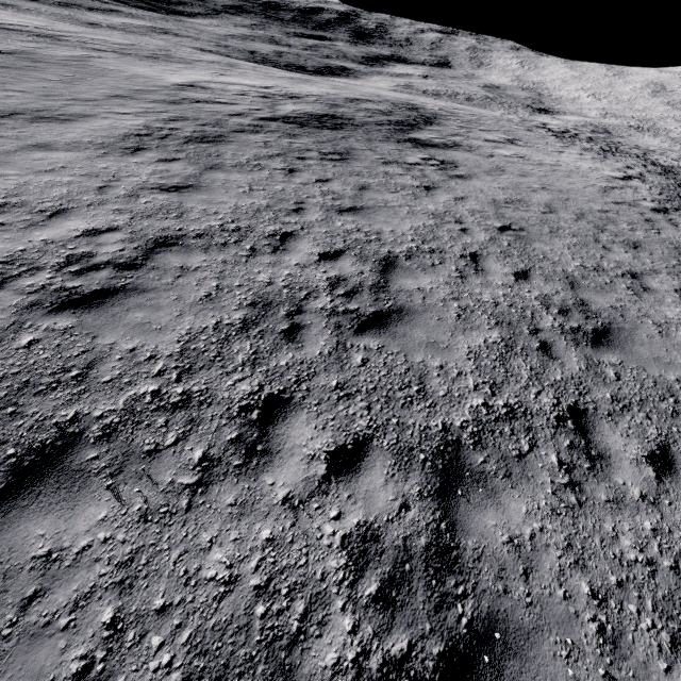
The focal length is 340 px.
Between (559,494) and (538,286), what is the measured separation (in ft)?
15.0

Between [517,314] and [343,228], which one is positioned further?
[343,228]

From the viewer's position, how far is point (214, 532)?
304cm

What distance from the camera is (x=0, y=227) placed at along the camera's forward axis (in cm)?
566

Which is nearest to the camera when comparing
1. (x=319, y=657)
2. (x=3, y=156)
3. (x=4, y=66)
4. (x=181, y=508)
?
(x=319, y=657)

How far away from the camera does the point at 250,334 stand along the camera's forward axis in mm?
4770

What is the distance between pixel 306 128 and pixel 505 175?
813cm

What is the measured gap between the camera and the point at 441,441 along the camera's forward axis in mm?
4062

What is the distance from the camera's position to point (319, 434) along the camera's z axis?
387cm

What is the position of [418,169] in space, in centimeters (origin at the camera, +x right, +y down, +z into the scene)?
(272, -595, 1186)

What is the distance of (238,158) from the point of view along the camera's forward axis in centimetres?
994

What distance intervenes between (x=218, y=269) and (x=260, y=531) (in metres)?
4.15

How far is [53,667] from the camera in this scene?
2.33 meters

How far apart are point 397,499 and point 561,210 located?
11.5 m

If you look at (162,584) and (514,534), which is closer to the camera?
(162,584)

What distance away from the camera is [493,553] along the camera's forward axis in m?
3.29

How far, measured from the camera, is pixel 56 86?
12609 millimetres

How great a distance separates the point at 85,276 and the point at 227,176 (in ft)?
16.4

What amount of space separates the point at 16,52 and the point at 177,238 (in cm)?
1899

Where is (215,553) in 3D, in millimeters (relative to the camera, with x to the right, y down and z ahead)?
(-1076, 1837, 2932)

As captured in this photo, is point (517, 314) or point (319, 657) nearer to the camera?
point (319, 657)

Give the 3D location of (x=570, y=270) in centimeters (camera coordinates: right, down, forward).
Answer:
(528, -160, 781)

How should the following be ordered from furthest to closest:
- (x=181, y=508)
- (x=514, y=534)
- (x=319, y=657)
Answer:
(x=514, y=534) → (x=181, y=508) → (x=319, y=657)
